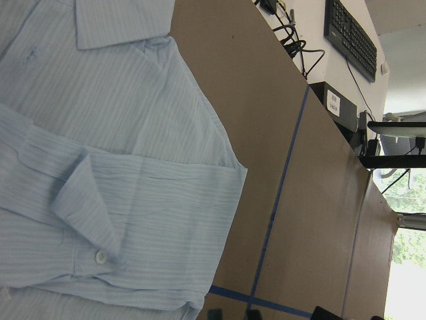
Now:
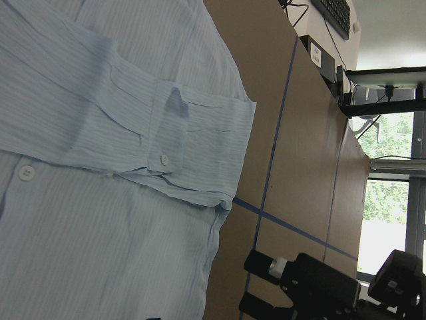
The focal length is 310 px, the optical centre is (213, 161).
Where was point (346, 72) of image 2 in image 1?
[368, 123]
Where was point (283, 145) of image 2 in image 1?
[285, 212]
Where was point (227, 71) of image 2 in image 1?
[210, 134]
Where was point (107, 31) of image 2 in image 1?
[27, 97]
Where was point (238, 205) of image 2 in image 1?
[218, 295]
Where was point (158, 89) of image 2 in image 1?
[102, 164]
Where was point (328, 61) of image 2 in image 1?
[348, 108]
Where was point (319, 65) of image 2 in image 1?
[337, 114]
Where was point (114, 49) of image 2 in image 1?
[37, 119]
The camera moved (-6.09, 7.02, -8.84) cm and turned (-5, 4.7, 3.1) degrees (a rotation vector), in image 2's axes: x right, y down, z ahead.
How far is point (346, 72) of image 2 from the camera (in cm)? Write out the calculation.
In image 1: (368, 123)
Lens distortion: small
With the camera's turn undone = (368, 123) rotated by (5, -4.7, -3.1) degrees = (337, 90)
Parallax in y = 90 − 72 = 18 px
Pixels from centre = 90 − 161 = -71 px
Depth = (focal length × move down − pixels from centre × move ahead) ÷ parallax = (310 × 7.02 − (-71) × (-8.84)) ÷ 18 = (2176.2 − 627.64) ÷ 18 = 1548.56 ÷ 18 = 86.0 cm
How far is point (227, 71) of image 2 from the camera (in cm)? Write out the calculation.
In image 1: (210, 134)
Lens distortion: small
With the camera's turn undone = (210, 134) rotated by (5, -4.7, -3.1) degrees = (182, 107)
Parallax in x = 182 − 227 = -45 px
Pixels from centre = 182 − 213 = -31 px
Depth = (focal length × move right − pixels from centre × move ahead) ÷ parallax = (310 × (-6.09) − (-31) × (-8.84)) ÷ (-45) = (-1887.9 − 274.04) ÷ (-45) = -2161.94 ÷ (-45) = 48.0 cm
